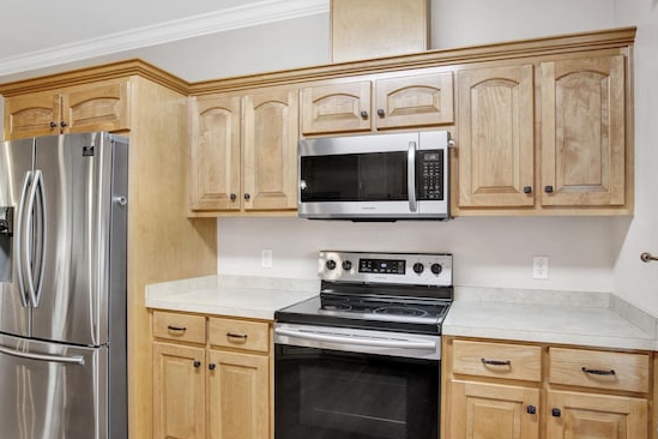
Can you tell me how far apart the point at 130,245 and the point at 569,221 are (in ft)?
7.41

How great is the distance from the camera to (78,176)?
2.19m

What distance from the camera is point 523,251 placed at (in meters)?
2.24

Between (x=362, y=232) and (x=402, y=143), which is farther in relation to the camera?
(x=362, y=232)

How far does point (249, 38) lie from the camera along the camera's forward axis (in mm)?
2892

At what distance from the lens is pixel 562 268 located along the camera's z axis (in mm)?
2174

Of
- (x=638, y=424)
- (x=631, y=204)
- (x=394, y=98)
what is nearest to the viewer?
(x=638, y=424)

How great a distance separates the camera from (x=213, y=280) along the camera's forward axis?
9.31 ft

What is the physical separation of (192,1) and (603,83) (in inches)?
94.8

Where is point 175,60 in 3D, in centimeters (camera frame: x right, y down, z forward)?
(-111, -114, 312)

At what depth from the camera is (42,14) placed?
2.99m

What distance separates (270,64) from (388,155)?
1232 millimetres

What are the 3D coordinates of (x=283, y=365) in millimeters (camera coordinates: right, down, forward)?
(-214, 684, 1996)

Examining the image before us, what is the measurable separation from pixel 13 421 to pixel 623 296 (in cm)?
316

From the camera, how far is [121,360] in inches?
87.2

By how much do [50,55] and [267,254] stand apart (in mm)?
2626

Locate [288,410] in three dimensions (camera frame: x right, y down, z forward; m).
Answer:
(-0.19, 0.90, 1.99)

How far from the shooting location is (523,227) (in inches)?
88.2

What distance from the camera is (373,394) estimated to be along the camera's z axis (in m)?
1.83

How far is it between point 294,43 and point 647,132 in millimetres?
1998

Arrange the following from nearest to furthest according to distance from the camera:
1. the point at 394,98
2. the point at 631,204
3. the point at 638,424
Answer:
the point at 638,424
the point at 631,204
the point at 394,98

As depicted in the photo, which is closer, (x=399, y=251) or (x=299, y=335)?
(x=299, y=335)

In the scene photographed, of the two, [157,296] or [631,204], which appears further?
[157,296]
